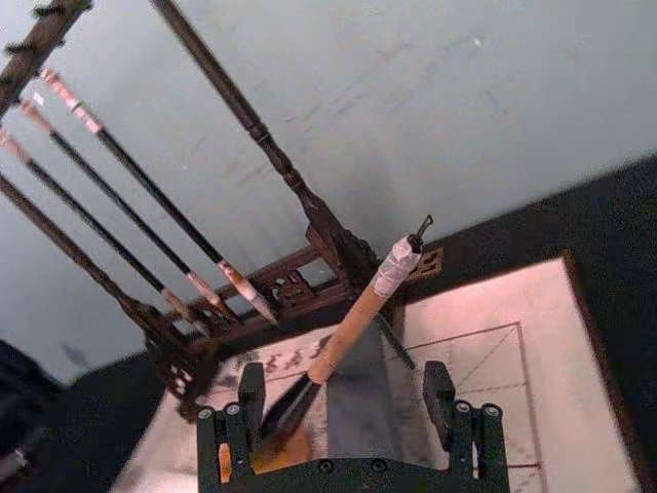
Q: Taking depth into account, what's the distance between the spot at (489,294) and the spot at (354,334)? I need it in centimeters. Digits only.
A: 14.3
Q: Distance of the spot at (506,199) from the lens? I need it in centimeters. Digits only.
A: 38.8
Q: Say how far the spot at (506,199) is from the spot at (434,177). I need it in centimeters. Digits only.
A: 7.2
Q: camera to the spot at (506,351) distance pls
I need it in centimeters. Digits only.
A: 27.2
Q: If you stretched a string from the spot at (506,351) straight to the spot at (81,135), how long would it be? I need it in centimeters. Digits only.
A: 49.3
